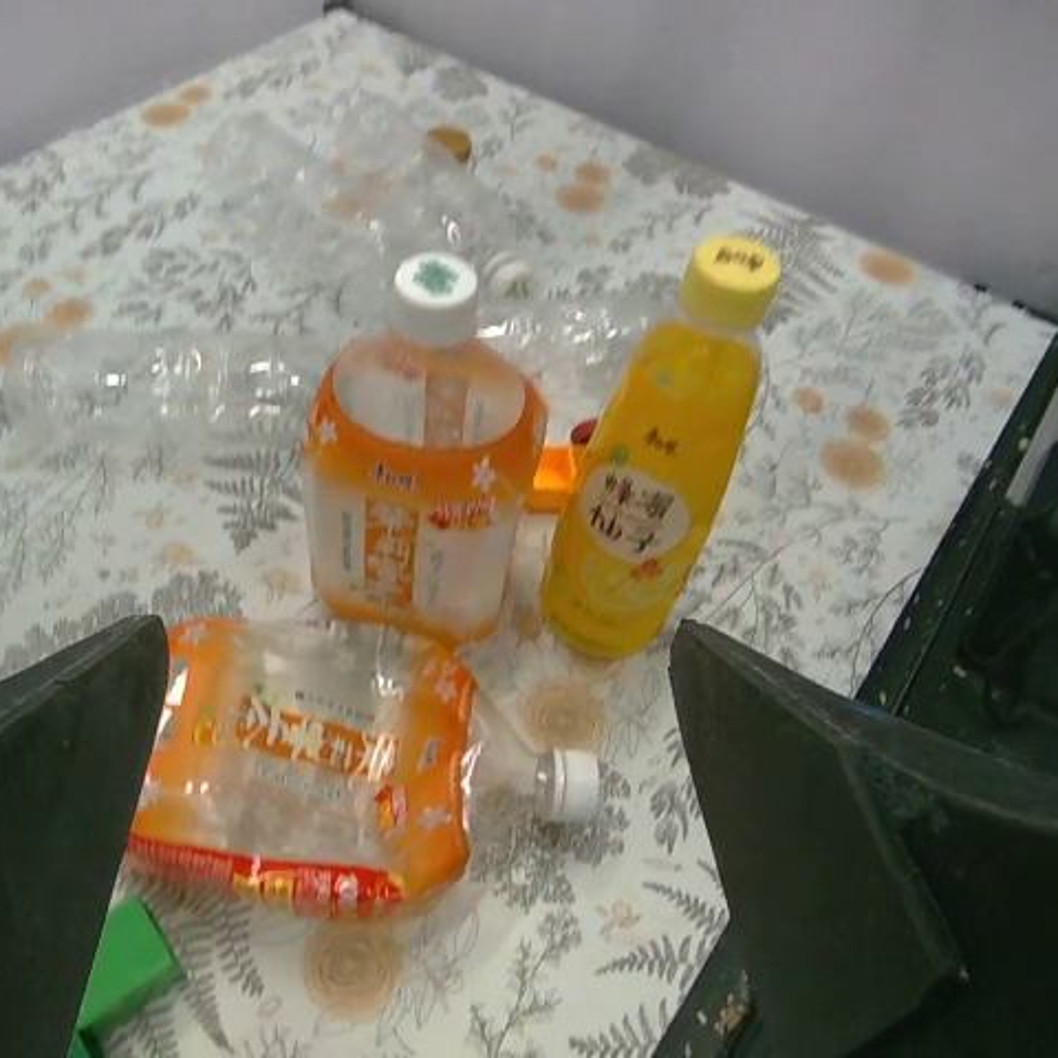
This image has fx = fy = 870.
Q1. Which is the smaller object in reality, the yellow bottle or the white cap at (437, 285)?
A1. the white cap

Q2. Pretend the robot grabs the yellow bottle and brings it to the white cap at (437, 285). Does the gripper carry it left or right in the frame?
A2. left

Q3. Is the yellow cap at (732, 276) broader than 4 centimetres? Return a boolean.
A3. false

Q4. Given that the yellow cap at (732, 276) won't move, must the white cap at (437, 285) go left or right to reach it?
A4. right

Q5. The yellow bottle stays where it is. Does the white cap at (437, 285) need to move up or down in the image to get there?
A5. down

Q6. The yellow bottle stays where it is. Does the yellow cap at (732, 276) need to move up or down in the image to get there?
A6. down

